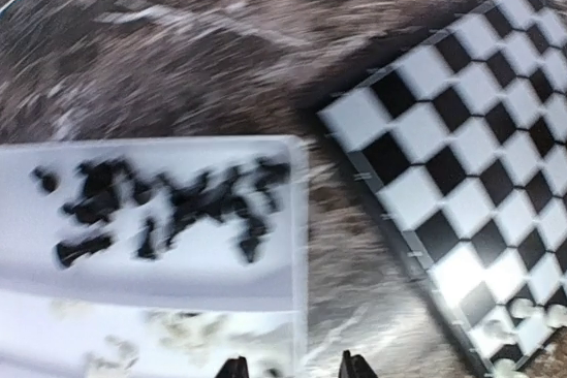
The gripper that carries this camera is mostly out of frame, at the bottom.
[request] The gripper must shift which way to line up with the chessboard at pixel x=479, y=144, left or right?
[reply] Right
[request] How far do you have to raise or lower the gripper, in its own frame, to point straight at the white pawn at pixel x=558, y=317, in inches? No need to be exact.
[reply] 4in down
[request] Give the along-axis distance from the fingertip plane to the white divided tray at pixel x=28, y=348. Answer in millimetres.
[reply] 79mm
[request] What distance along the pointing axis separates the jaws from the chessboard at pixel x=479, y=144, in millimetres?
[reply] 158mm
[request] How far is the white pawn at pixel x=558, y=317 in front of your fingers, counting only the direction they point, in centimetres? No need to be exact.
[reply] 9cm
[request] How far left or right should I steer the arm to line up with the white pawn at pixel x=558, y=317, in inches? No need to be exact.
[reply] 9in right
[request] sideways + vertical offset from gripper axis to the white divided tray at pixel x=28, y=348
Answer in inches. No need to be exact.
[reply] 9in left, 5in down
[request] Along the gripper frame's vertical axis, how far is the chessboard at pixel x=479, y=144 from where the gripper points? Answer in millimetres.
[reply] 21mm up
